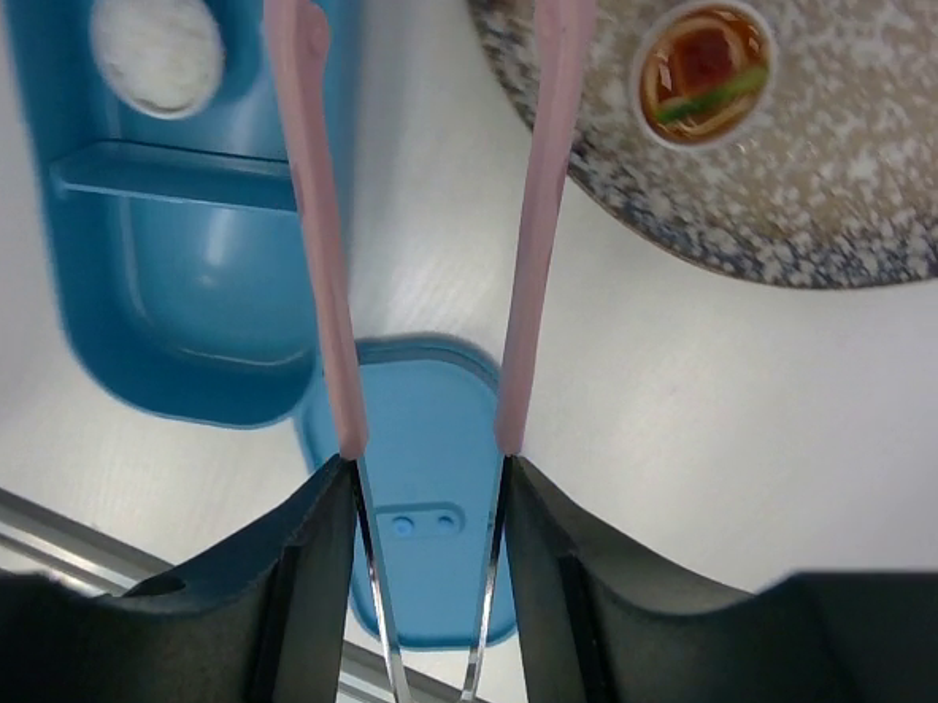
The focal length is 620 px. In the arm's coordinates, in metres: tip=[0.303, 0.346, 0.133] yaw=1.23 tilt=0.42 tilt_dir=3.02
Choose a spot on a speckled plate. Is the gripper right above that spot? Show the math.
Speckled plate: at (822, 197)
Going straight down, the gripper lands at: (461, 301)
Gap right in the picture: about 0.129 m
Gap up in the picture: about 0.045 m
Picture right, in the arm's axes = (cos(yaw), sin(yaw)) = (cos(1.23), sin(1.23)) = (0.334, 0.942)
Picture up, in the arm's axes = (-sin(yaw), cos(yaw)) = (-0.942, 0.334)
Move = gap right * picture right + gap up * picture up = 0.129 * (0.334, 0.942) + 0.045 * (-0.942, 0.334) = (0.001, 0.137) m
Target = tip + move = (0.303, 0.346) + (0.001, 0.137) = (0.304, 0.483) m
Length of the move = sqrt(0.001^2 + 0.137^2) = 0.137 m
Lined up (within 0.02 m)? 0.137 >= 0.02, so no
